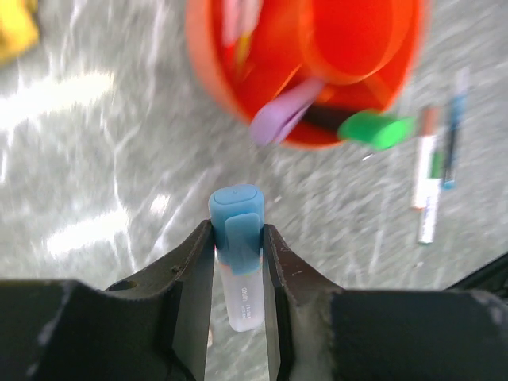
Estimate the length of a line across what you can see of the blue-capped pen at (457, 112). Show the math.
True size ~ 14.1 cm
Edge pixels: (447, 188), (463, 68)
Apparent size = sqrt((463 - 447)**2 + (188 - 68)**2) = 121 px
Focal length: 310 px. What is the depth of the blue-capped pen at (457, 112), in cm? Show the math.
Depth = focal length * true size / apparent size = 310 * 14.1 / 121 = 36.1 cm
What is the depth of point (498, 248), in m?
0.473
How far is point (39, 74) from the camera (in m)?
0.219
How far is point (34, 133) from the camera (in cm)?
22.9
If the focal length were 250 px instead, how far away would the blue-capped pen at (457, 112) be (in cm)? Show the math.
Depth = focal length * true size / apparent size = 250 * 14.1 / 121 = 29.1 cm
